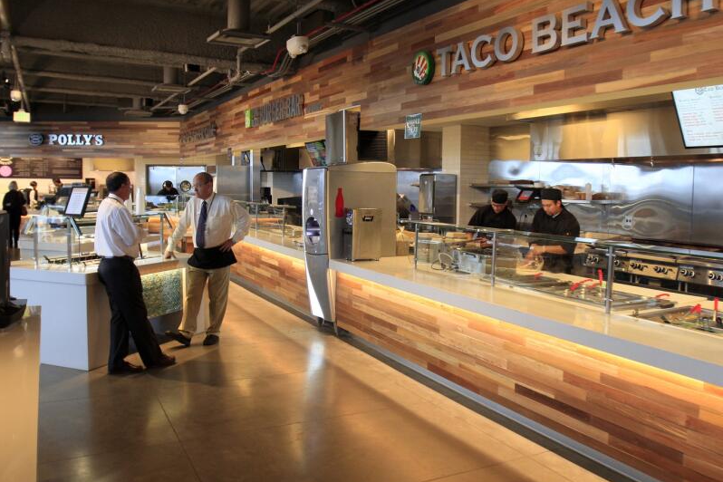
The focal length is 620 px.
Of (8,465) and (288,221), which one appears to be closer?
(8,465)

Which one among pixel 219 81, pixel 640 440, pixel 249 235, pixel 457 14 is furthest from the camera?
pixel 219 81

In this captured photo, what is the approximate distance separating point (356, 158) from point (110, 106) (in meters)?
13.7

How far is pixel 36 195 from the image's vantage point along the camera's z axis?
19.3 m

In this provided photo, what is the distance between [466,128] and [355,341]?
261 cm

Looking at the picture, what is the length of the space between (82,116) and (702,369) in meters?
20.1

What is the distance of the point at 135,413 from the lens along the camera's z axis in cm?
455

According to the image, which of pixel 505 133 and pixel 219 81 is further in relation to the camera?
pixel 219 81

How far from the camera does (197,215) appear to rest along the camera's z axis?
625cm

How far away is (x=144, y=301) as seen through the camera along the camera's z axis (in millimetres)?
6040

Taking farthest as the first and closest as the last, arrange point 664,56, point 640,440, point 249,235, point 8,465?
point 249,235
point 664,56
point 640,440
point 8,465

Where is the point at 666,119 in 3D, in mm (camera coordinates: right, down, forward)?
(3022, -1208, 6007)

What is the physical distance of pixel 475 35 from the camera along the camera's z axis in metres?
5.84

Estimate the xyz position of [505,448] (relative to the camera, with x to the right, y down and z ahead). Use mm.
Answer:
(926, 1331, 3978)

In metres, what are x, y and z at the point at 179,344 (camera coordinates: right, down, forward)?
(-1.86, 1.06, 6.44)

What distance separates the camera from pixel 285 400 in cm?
486

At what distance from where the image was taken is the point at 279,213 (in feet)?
27.8

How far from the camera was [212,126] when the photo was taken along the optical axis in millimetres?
15702

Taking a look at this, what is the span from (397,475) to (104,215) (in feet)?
10.6

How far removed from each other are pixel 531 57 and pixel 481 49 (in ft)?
2.29

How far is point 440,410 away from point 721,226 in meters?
3.34

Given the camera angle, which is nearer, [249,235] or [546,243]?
[546,243]

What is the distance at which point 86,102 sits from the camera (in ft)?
60.0
